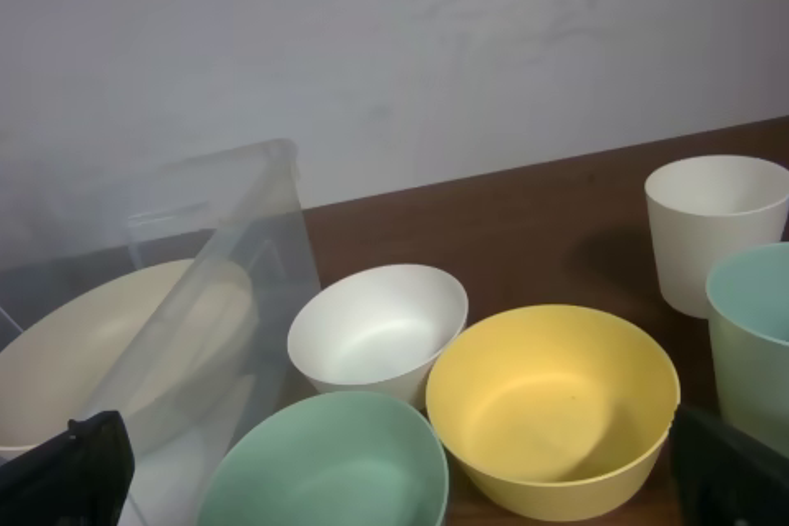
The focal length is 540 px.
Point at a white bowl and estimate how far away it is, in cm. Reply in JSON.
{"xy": [375, 329], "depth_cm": 40.2}
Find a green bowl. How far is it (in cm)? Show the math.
Pixel: (331, 477)
Endpoints: (219, 466), (446, 466)
Size in the image = 446 − 219 = 227 px
Real size ≈ 11.4 cm
Distance from the camera = focal length × real size ÷ size in the image = 540 × 11.4 ÷ 227 = 27.1 cm
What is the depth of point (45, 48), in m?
0.586
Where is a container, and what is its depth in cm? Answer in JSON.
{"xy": [717, 196], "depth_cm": 34.4}
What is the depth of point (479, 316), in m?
0.400
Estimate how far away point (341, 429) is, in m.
0.294
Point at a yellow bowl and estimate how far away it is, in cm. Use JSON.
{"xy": [553, 385], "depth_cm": 31.6}
